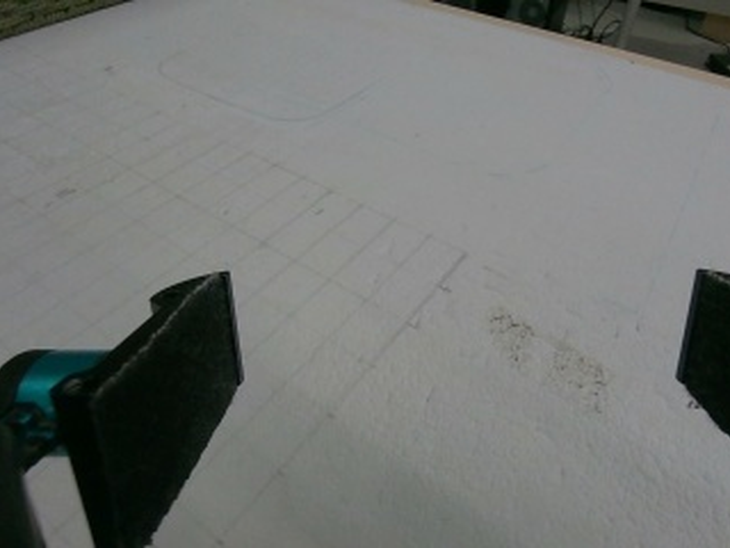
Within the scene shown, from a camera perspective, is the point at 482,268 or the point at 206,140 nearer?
the point at 482,268

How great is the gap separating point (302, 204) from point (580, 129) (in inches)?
6.97

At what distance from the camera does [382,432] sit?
0.162m

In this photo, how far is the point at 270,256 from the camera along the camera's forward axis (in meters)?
0.221

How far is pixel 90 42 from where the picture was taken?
1.286 feet

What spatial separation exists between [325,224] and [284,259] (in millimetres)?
28

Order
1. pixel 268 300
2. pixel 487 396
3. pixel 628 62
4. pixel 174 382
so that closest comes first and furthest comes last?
pixel 174 382 < pixel 487 396 < pixel 268 300 < pixel 628 62

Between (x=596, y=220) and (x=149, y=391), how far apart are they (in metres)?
0.221

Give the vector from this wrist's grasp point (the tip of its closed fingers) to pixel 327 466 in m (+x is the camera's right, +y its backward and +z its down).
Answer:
(-0.030, -0.044, 0.053)

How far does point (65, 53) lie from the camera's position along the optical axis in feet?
1.236

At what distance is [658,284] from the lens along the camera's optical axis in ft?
0.666

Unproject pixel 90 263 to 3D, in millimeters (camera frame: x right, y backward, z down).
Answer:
(-117, -222, -4)

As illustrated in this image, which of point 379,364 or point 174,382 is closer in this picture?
point 174,382

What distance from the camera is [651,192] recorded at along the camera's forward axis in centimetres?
24.7

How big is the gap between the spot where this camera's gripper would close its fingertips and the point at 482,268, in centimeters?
10.7

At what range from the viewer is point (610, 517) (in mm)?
140

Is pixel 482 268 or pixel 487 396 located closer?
pixel 487 396

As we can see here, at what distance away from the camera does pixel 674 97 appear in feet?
1.051

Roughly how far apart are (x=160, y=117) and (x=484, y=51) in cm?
23.7

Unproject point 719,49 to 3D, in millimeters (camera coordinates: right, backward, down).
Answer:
(1463, -1915, -929)

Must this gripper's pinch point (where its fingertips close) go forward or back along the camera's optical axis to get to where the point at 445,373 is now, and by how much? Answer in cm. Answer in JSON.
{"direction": "forward", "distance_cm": 6.6}

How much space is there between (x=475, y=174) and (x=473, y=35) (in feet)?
0.647

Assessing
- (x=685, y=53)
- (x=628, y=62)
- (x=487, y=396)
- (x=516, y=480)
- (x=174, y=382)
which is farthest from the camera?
(x=685, y=53)

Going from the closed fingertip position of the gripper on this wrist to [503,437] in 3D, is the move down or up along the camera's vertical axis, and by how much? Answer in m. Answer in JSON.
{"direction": "down", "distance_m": 0.047}

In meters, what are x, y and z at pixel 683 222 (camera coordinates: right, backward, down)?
(0.156, -0.230, -0.025)

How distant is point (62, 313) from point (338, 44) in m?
0.283

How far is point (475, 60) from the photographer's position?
361mm
